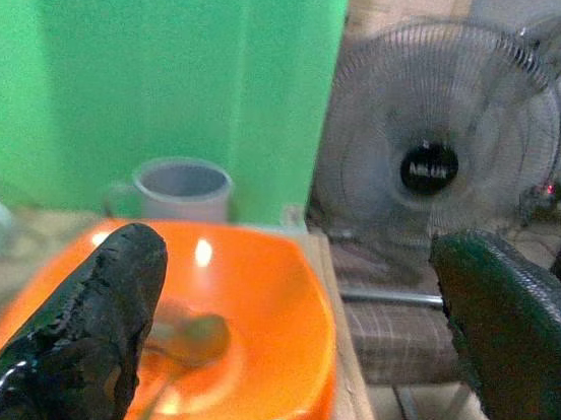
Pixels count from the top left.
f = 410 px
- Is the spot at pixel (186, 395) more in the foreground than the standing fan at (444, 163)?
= Yes
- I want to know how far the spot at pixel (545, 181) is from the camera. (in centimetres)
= 68.0
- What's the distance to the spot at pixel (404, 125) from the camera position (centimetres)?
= 63.7
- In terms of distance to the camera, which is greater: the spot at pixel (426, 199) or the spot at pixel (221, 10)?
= spot at pixel (426, 199)
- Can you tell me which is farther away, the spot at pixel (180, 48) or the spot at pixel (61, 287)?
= spot at pixel (180, 48)
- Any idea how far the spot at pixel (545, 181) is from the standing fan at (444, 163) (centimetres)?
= 17.5
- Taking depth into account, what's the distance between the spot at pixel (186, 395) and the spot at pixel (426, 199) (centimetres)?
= 54.6
